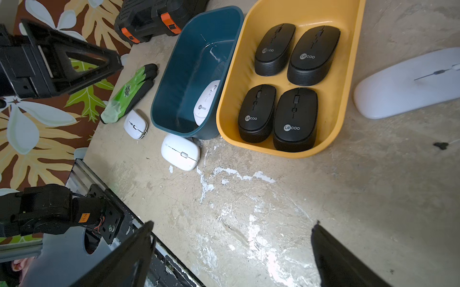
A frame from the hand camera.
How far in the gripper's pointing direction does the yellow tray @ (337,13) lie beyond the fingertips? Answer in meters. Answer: 0.239 m
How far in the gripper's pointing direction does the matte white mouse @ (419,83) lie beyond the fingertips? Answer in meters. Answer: 0.126 m
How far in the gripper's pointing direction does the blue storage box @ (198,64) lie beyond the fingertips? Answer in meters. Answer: 0.373 m
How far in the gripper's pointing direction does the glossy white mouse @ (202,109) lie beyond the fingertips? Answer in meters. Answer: 0.244 m
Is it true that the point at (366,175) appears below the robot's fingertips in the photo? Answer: No
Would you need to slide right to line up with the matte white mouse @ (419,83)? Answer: Yes
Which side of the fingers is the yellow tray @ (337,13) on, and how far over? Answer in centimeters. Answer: Right: 16.3 cm
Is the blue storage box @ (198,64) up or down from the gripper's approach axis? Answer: Up
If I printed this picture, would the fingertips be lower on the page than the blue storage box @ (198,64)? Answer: Yes
